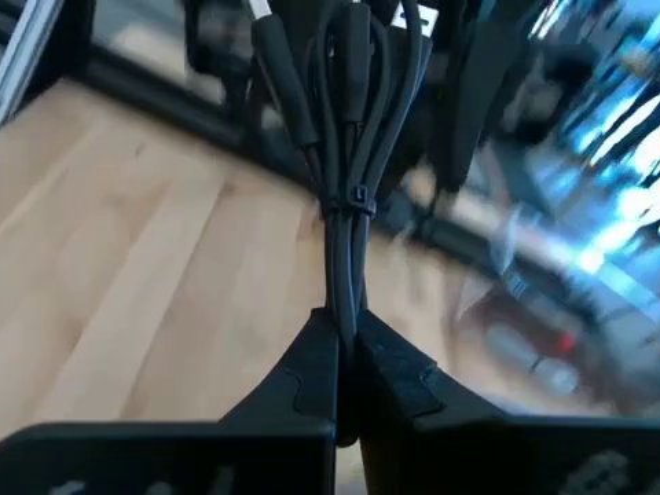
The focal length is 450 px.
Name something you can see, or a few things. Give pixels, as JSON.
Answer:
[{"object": "black bundled USB-C cable", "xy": [344, 131]}]

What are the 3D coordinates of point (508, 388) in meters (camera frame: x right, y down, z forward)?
(0.186, 0.148, 0.475)

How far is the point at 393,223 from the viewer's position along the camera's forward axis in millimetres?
530

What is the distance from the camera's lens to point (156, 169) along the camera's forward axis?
1.400 feet

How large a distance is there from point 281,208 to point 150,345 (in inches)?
8.54

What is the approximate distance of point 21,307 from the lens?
0.286m

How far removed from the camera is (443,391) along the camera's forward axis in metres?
0.067

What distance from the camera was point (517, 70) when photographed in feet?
0.661

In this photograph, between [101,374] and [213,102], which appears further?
[213,102]

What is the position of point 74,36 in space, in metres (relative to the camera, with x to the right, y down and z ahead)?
(-0.249, -0.206, 0.416)

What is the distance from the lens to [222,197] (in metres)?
0.448

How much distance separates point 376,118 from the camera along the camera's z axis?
4.22 inches

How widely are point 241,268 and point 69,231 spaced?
144mm

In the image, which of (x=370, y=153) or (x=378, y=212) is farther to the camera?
(x=378, y=212)

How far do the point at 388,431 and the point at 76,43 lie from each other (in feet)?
1.624

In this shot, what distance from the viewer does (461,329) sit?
499mm

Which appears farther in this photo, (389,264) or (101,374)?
(389,264)

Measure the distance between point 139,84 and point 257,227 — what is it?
0.213 m
